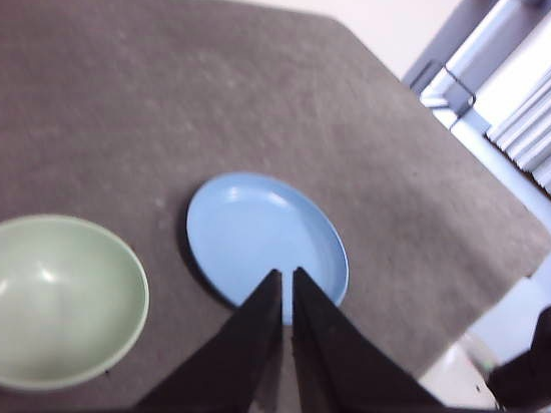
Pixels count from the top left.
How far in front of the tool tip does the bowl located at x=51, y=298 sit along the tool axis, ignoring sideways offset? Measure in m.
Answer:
0.214 m.
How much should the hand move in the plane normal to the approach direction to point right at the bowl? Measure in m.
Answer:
Go 0.197 m left and 0.159 m down.
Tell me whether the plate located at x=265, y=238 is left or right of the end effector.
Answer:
Left, I think.
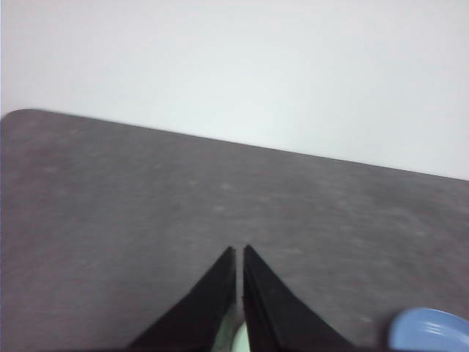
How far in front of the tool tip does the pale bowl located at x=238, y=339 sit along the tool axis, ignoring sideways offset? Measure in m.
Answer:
0.190 m.
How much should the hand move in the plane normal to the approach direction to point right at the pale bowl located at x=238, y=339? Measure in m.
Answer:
Go 0.003 m left and 0.240 m down.
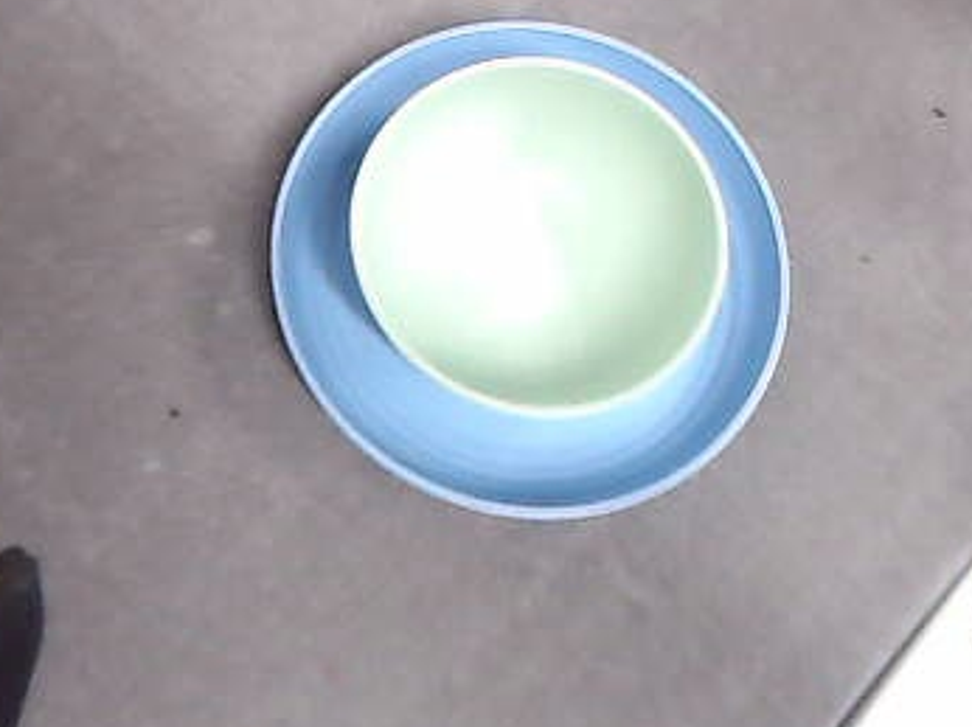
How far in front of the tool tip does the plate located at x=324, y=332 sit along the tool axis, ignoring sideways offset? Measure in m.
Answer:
0.336 m.
